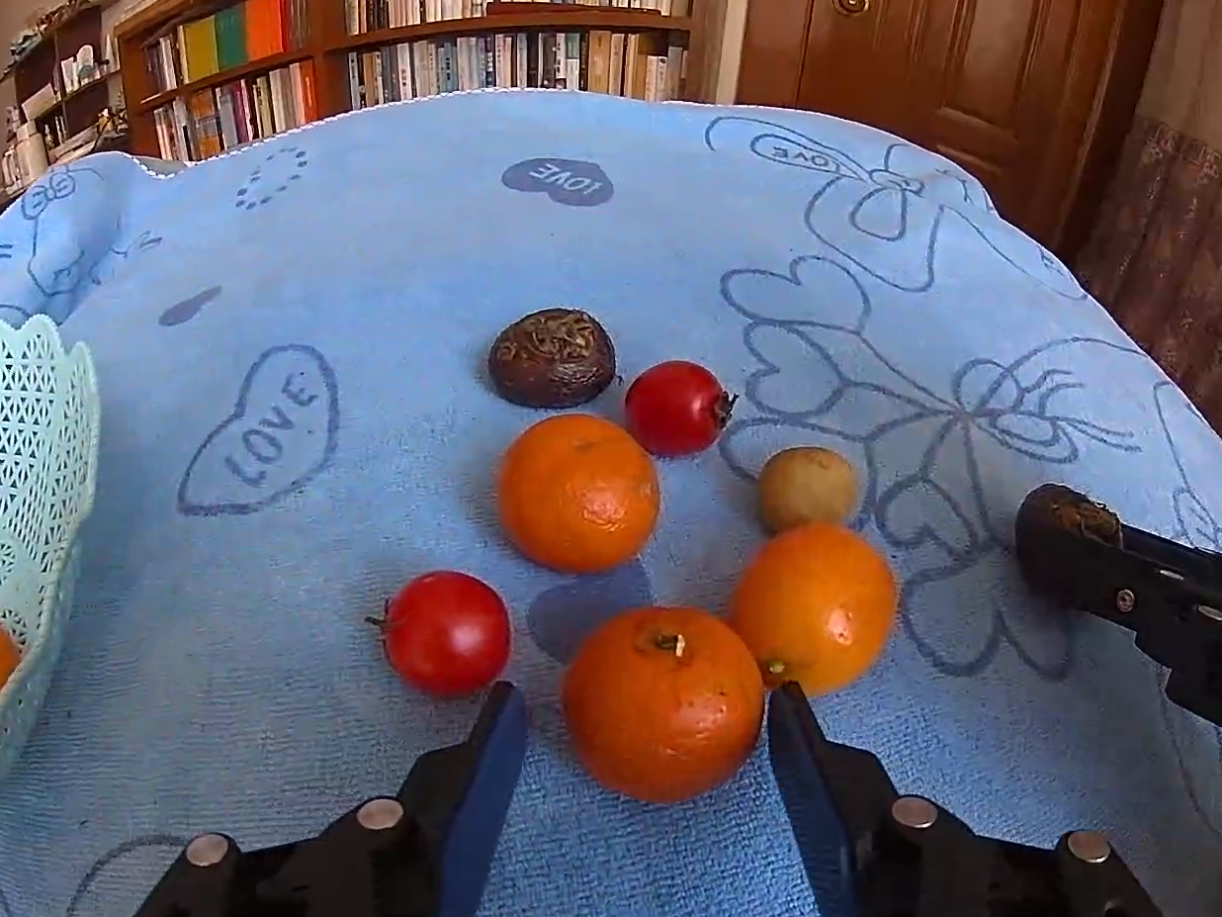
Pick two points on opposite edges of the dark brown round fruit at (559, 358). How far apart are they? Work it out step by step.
True span ≈ 4.0 cm
Edges: (488, 358), (614, 358)
Apparent span = 614 - 488 = 126 px
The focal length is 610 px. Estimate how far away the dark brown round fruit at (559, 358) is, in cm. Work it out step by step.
Depth = focal length · true span / apparent span = 610 · 4.0 / 126 = 19.4 cm
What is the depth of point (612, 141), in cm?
35.7
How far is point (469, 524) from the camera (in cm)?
16.0
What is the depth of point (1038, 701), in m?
0.139
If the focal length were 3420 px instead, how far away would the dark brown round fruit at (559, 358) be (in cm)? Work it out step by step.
Depth = focal length · true span / apparent span = 3420 · 4.0 / 126 = 108.6 cm
